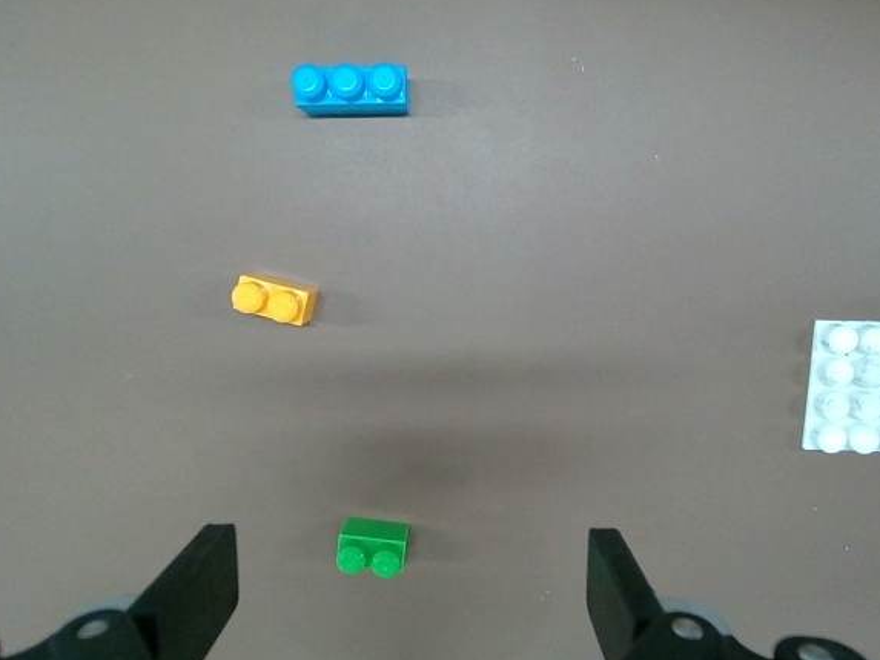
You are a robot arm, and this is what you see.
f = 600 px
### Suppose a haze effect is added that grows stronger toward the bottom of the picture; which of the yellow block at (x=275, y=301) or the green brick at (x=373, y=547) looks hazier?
the green brick

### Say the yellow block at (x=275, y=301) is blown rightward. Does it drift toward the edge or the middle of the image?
the middle

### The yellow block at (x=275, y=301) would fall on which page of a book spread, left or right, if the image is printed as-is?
left

